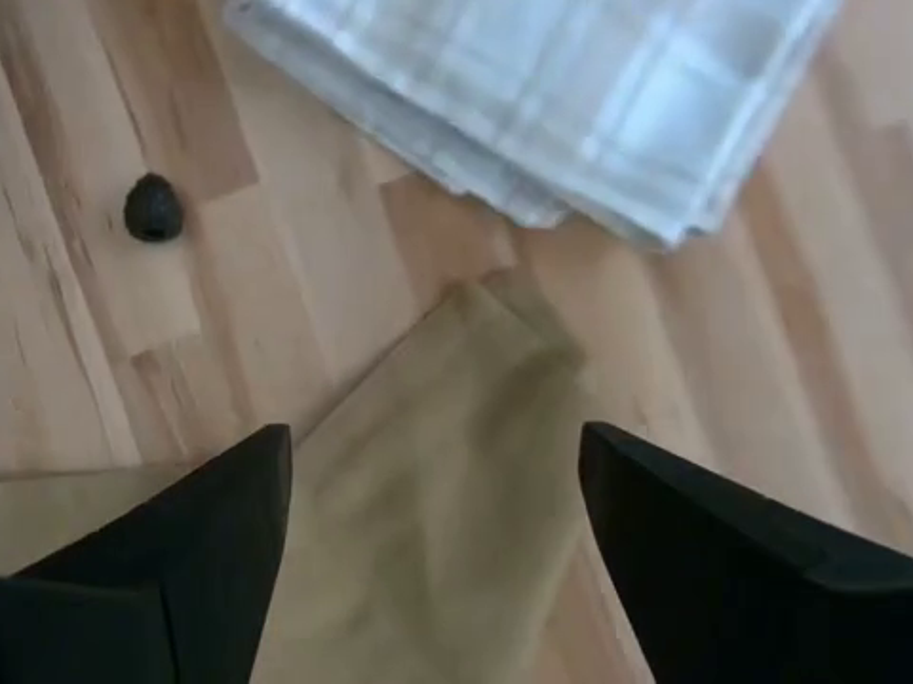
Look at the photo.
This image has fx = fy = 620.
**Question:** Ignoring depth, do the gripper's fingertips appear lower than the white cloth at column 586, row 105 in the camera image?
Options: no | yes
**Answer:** yes

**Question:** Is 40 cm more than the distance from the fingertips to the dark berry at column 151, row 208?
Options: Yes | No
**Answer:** Yes

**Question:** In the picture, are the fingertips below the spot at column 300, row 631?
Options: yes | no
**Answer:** no

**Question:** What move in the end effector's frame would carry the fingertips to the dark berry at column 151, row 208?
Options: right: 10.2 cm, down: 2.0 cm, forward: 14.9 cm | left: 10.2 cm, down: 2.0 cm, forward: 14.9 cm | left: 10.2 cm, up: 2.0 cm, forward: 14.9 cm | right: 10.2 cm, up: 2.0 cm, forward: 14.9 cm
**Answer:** left: 10.2 cm, up: 2.0 cm, forward: 14.9 cm

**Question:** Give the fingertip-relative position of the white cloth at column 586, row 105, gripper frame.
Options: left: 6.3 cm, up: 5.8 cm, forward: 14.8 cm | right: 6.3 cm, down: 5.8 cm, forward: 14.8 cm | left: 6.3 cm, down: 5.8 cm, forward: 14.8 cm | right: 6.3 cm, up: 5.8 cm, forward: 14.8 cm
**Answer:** right: 6.3 cm, up: 5.8 cm, forward: 14.8 cm

